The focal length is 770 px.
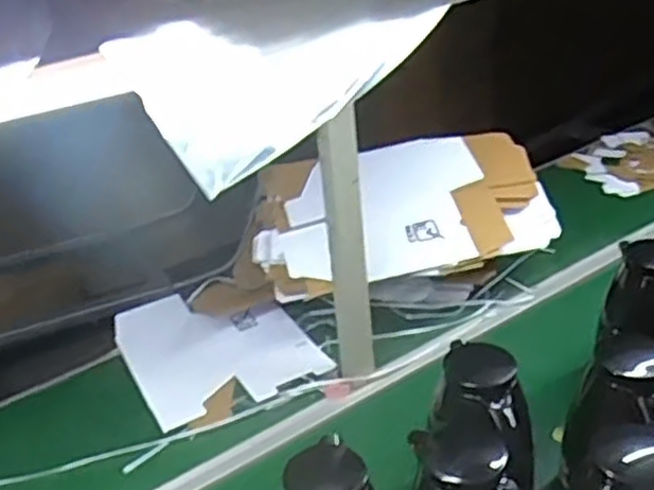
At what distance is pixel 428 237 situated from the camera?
120.2 cm

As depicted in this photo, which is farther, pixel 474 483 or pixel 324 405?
pixel 324 405

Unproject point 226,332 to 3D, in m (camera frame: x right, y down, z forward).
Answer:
(-0.173, 0.150, 1.309)

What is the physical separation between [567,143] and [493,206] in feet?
5.468

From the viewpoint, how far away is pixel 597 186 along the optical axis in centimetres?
168.7

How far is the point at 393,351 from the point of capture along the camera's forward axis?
123.4cm

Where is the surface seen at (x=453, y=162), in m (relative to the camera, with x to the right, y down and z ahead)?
(0.214, -0.140, 1.306)

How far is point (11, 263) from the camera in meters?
2.423

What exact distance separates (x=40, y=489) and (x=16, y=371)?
3.813ft

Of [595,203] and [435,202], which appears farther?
[595,203]

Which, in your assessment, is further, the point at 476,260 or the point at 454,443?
the point at 476,260

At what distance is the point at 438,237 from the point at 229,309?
0.387 m

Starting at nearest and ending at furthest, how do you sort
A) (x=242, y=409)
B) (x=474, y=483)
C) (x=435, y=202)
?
(x=474, y=483) → (x=242, y=409) → (x=435, y=202)

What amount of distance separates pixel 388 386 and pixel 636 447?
45.8cm

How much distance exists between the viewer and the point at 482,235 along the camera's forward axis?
1221 mm

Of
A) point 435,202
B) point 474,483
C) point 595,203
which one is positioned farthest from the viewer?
point 595,203

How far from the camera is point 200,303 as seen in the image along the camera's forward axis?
1.373 m

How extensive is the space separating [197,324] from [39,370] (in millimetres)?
979

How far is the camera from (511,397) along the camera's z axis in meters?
0.838

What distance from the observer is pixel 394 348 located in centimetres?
123.2

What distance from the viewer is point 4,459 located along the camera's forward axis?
43.30 inches

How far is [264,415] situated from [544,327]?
0.471m

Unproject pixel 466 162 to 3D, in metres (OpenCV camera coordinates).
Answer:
(0.237, -0.139, 1.300)
